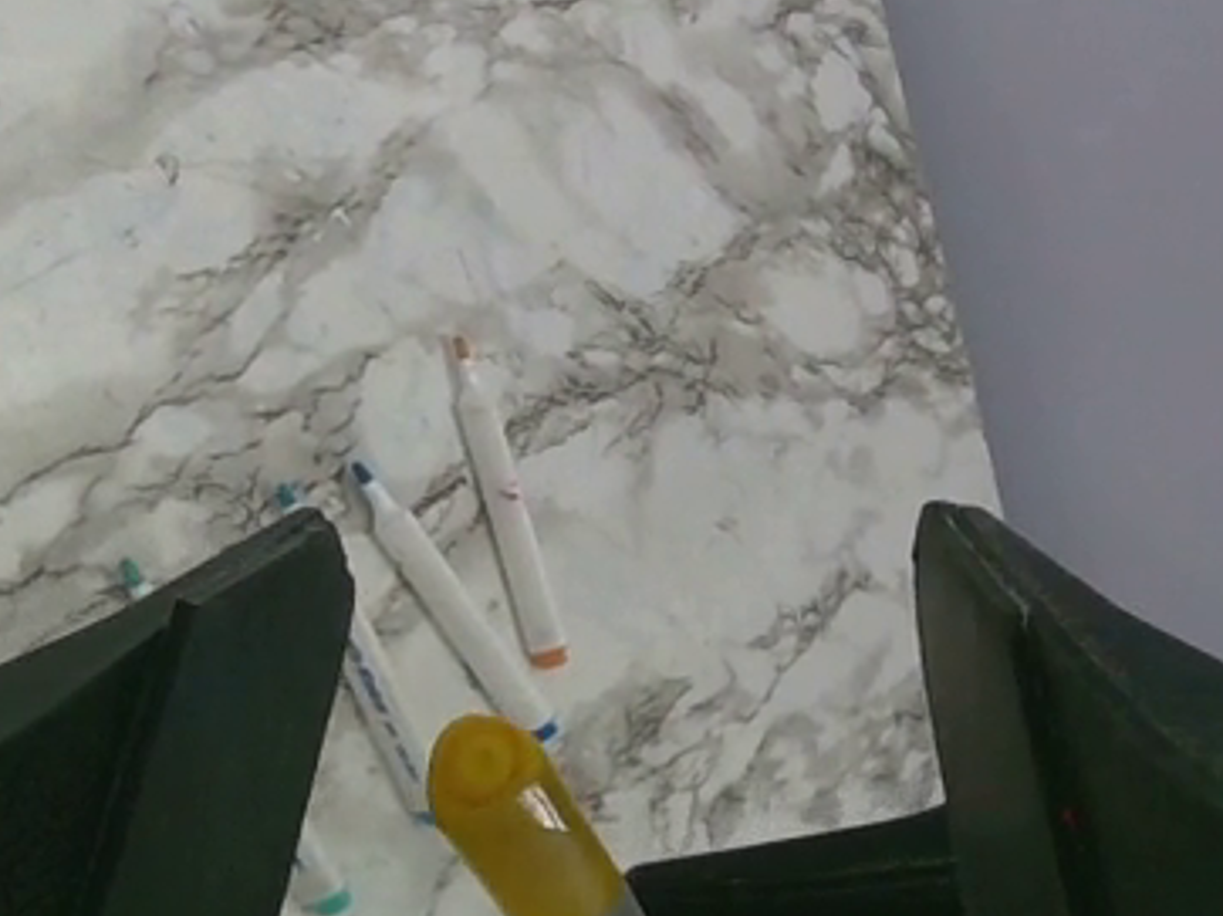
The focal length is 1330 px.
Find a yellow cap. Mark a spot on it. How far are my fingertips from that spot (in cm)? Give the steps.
Where the fingertips would meet: pixel (627, 534), depth ≈ 14.9 cm
Yellow cap: pixel (501, 806), depth ≈ 13.0 cm
Forward = object depth − fingertip depth = 13.0 − 14.9 = -1.9 cm
Right of the fingertips ≈ -1.2 cm
Down from the fingertips ≈ 2.5 cm
Total distance = √(forward² + right² + down²) = √((-1.9)² + (-1.2)² + 2.5²) = 3.4 cm
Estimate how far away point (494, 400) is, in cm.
44.7
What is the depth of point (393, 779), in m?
0.388
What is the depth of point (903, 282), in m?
0.692
